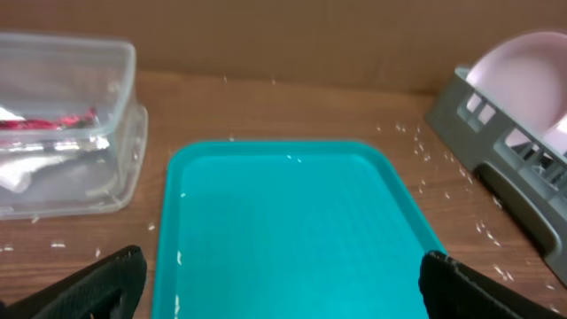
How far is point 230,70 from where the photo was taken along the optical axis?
55.4cm

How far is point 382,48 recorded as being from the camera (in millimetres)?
560

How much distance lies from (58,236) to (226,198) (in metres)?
0.166

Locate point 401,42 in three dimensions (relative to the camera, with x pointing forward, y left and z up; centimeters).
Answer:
(55.8, -22.8, 22.8)

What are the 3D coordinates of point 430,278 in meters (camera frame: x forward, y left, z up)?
(0.090, -0.046, -0.038)

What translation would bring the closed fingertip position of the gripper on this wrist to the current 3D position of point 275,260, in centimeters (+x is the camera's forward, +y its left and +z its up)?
(19.8, 0.8, -6.9)

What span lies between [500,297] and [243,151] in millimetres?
350

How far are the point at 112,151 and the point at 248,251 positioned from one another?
0.536 feet

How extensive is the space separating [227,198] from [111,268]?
0.263 meters

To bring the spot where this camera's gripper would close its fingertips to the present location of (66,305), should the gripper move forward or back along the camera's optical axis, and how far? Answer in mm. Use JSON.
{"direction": "back", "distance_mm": 33}

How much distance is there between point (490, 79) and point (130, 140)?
58.1cm

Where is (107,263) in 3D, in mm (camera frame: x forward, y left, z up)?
(77, 48, -28)

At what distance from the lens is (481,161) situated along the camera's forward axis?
44.8 centimetres

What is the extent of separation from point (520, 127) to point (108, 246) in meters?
0.528

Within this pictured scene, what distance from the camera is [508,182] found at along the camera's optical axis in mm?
407

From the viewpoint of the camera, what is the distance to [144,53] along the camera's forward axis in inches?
20.18

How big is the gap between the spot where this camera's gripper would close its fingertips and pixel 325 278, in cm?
21.6

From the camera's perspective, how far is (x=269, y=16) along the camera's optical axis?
49.3 cm

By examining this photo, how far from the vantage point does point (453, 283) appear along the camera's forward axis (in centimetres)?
7.8

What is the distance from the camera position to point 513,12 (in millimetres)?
543

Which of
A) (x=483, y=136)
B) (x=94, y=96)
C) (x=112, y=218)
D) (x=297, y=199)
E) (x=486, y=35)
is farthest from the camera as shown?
(x=486, y=35)

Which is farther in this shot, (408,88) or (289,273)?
(408,88)

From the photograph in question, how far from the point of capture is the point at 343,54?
0.560 meters

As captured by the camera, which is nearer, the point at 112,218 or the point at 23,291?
the point at 23,291

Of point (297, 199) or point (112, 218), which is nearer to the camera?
point (112, 218)

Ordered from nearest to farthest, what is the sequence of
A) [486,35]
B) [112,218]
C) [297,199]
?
[112,218] → [297,199] → [486,35]

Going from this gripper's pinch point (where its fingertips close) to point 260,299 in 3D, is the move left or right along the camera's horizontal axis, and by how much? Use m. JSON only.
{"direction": "left", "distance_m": 0.022}
